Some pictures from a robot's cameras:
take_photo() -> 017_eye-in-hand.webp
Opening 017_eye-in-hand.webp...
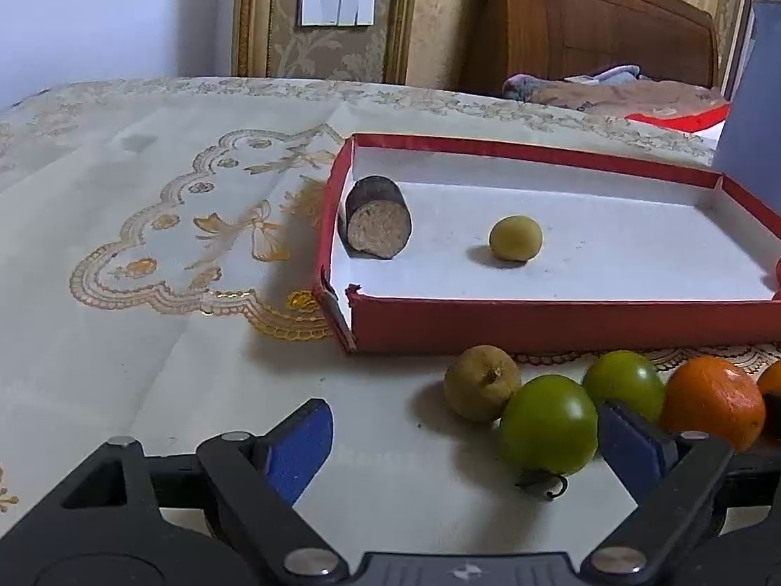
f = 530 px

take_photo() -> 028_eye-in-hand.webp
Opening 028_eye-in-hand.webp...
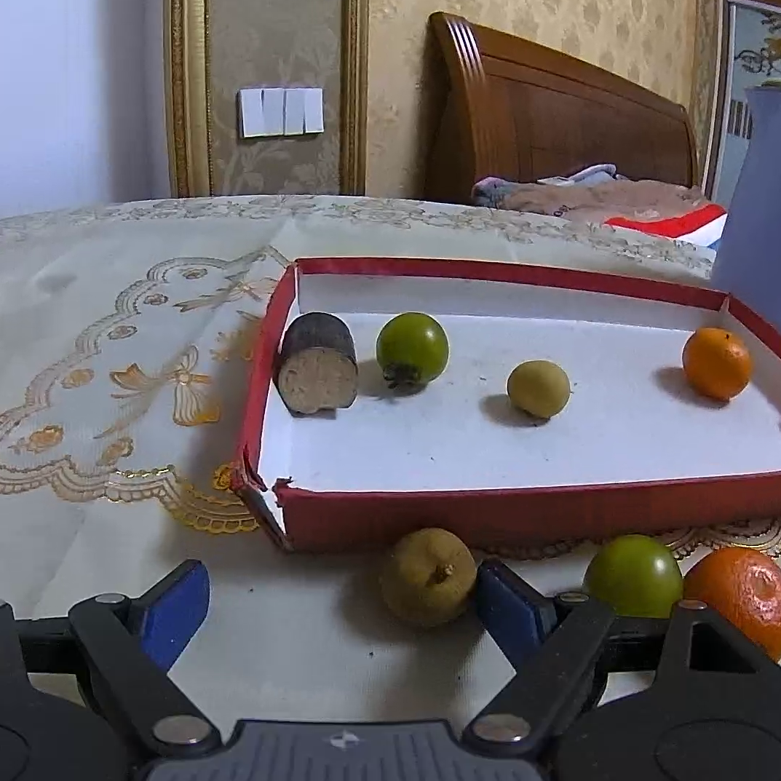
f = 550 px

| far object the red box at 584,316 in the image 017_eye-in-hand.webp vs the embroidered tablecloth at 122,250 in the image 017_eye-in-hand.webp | the embroidered tablecloth |
